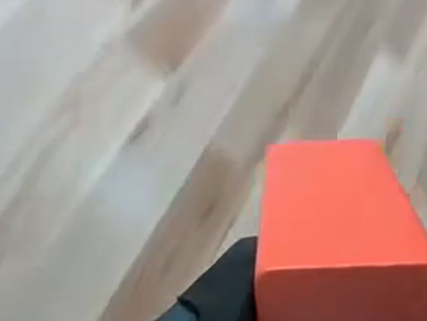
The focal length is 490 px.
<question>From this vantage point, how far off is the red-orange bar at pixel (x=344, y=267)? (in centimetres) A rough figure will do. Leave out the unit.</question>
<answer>7</answer>
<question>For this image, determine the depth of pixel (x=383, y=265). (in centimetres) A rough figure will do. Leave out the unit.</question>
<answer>7</answer>
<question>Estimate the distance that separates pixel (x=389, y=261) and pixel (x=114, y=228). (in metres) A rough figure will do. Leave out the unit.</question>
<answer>0.24</answer>
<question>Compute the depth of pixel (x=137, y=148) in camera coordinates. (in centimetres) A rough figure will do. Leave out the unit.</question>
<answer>32</answer>
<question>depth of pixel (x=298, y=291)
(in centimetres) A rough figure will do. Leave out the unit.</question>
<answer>8</answer>
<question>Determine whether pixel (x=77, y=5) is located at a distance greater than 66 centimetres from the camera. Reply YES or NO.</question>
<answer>NO</answer>
